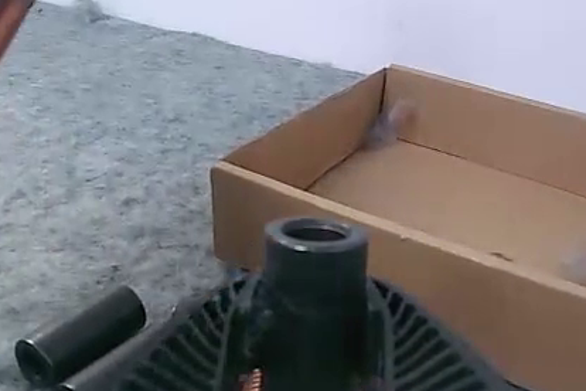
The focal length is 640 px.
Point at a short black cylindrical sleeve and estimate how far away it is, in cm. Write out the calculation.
Position in the image: (312, 360)
Endpoints: (261, 326), (367, 326)
Size in the image = 367 - 261 = 106 px
True size ~ 1.9 cm
Depth = focal length * true size / size in the image = 640 * 1.9 / 106 = 11.5 cm
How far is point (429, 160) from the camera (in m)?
0.346
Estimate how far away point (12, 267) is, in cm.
23.5
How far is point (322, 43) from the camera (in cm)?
47.7
